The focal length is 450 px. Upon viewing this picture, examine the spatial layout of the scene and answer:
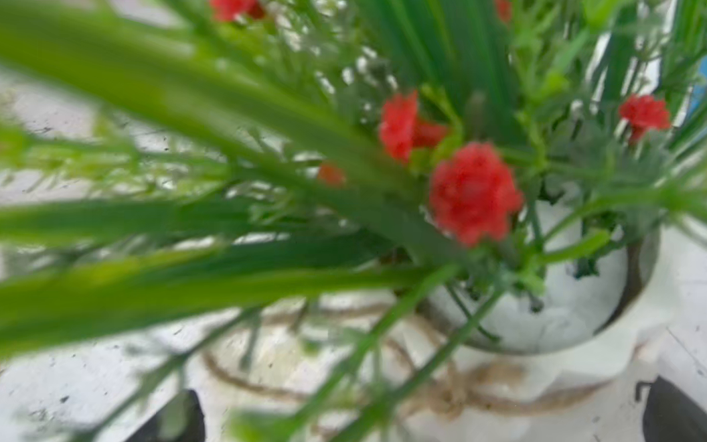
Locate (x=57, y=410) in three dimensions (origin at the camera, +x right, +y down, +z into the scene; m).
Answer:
(-0.104, 0.062, 0.190)

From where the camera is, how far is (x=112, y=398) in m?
0.188

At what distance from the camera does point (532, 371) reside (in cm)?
9.0

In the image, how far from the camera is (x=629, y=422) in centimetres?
14.7

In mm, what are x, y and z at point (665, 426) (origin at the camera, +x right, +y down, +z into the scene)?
(60, 37, 85)

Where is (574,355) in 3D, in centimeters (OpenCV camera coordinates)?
(4.4, 2.5, 8.9)

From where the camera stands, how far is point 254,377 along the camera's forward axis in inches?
7.10

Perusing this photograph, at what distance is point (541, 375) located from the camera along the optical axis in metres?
0.089

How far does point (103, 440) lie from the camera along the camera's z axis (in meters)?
0.181

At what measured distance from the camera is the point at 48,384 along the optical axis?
0.197 meters

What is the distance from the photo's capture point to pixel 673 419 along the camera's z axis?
0.082 m

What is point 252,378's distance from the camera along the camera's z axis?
0.593 ft
